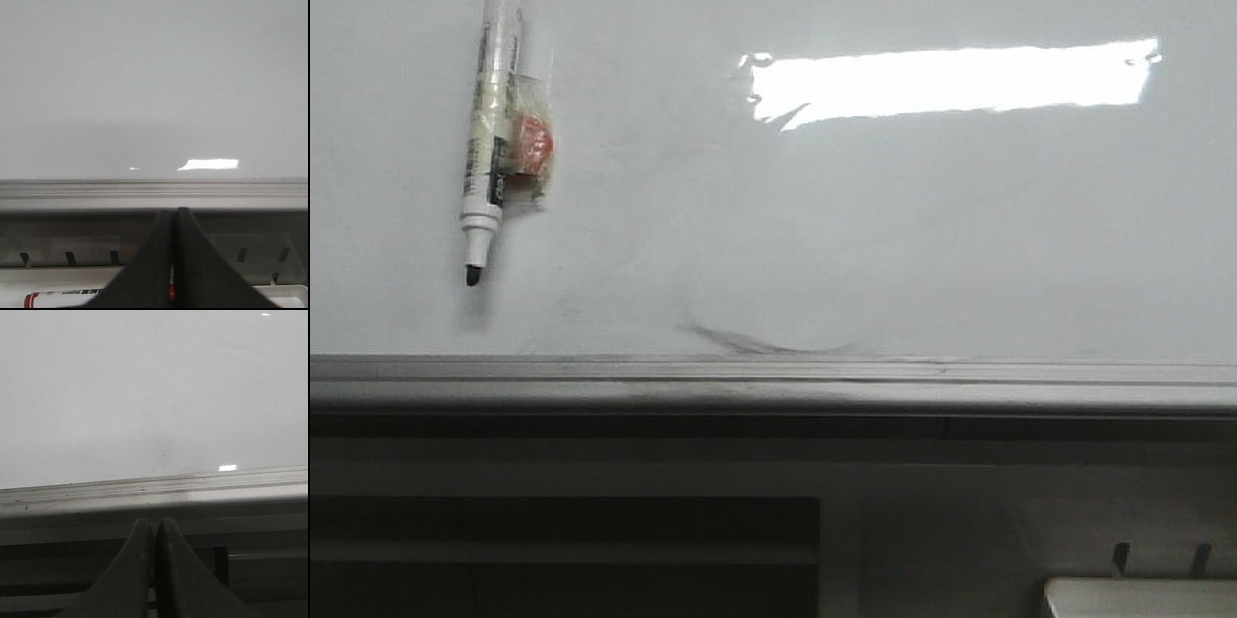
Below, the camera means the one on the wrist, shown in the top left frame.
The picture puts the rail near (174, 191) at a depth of 19 cm.
